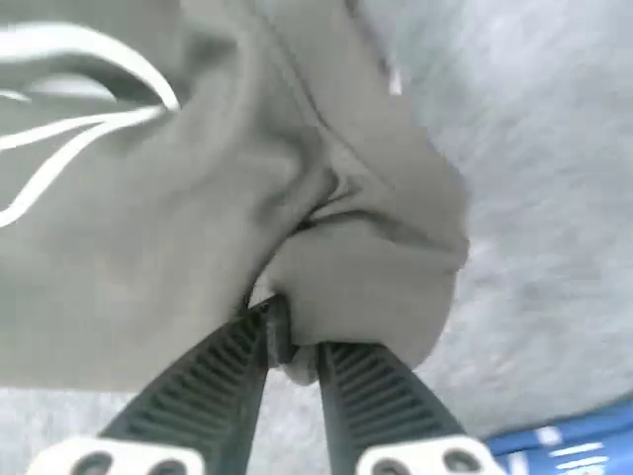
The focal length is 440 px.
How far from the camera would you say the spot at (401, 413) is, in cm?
roughly 8.9 cm
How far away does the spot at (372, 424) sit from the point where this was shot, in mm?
roughly 87 mm
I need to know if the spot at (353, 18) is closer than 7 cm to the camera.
nope
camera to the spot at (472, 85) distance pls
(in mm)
roughly 163 mm
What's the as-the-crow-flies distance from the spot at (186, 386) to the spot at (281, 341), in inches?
roughly 1.3 in
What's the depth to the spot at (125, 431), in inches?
roughly 3.1 in
